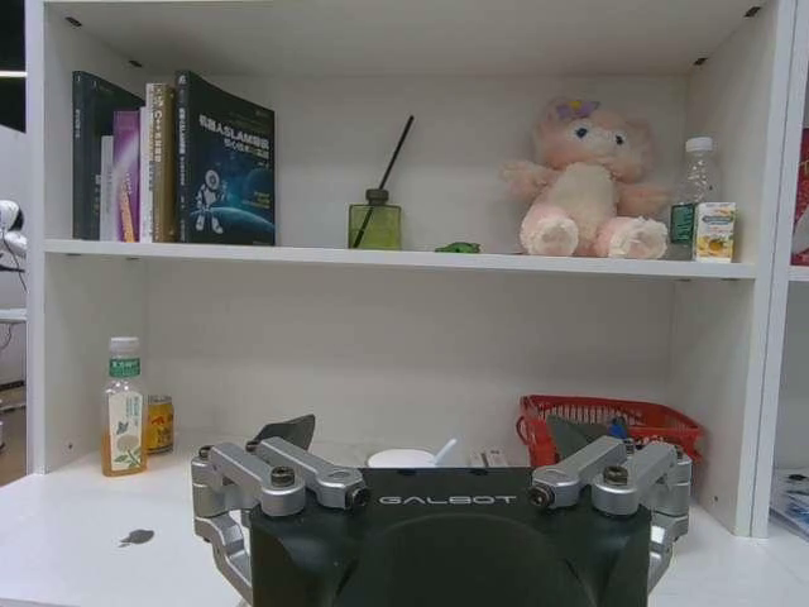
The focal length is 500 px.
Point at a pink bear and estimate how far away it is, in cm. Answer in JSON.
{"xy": [590, 208], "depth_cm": 72.7}
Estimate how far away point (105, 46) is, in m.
0.807
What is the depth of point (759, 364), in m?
0.615
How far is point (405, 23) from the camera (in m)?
0.699
